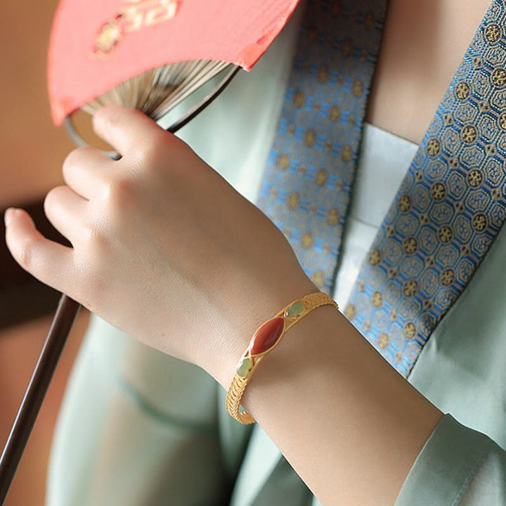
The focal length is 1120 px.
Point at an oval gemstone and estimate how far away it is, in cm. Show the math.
Pixel: (267, 335)
Endpoints: (251, 353), (282, 318)
Size in pixels = √((282 - 251)² + (353 - 318)²) = 47 px
Physical size ≈ 1.8 cm
Depth = focal length × physical size / size in pixels = 1120 × 1.8 / 47 = 42.9 cm
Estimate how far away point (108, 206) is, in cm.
46.5
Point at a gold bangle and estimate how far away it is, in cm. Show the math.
Pixel: (266, 346)
Endpoints: (226, 407), (316, 292)
Size in pixels = √((316 - 226)² + (407 - 292)²) = 146 px
Physical size ≈ 5.8 cm
Depth = focal length × physical size / size in pixels = 1120 × 5.8 / 146 = 44.5 cm
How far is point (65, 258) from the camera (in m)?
0.480
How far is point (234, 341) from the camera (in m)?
0.450
